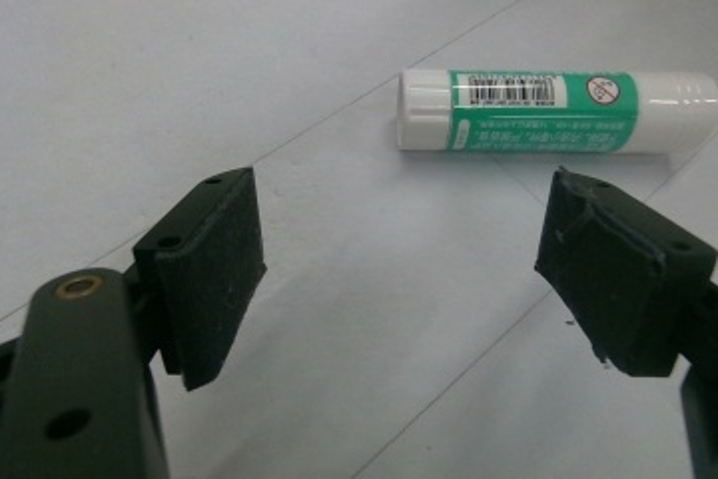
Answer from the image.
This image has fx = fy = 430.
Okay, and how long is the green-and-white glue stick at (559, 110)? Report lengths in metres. Looks like 0.097 m.
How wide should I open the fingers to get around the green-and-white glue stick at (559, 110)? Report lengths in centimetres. 2.3 cm or so.
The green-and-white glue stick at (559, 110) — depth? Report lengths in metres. About 0.129 m from the camera.
